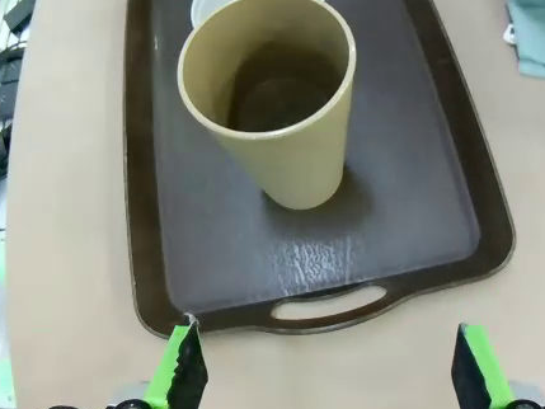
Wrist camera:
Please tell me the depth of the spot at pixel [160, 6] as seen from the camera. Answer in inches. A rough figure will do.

~18 inches

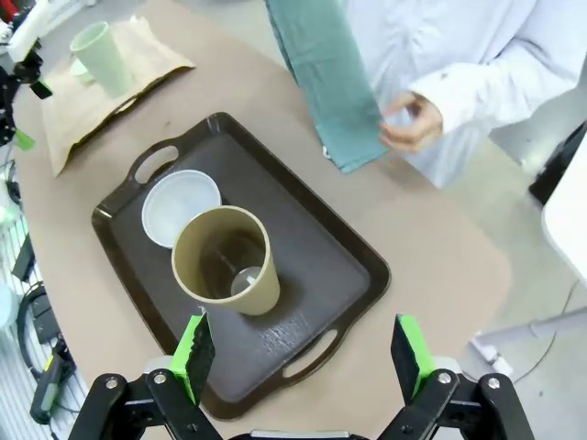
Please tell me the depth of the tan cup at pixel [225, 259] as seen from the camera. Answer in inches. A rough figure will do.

~15 inches

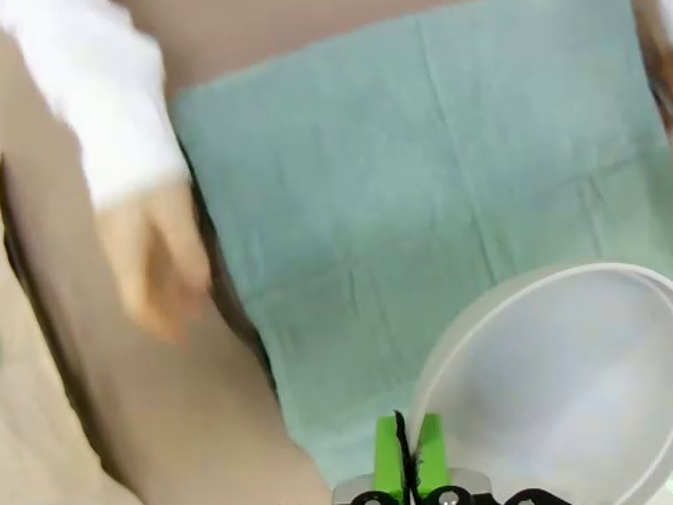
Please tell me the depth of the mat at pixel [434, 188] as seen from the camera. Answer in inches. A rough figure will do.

~14 inches

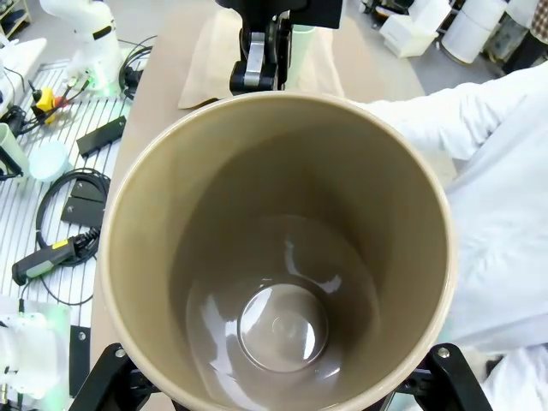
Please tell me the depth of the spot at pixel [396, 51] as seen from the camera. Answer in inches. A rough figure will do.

~88 inches

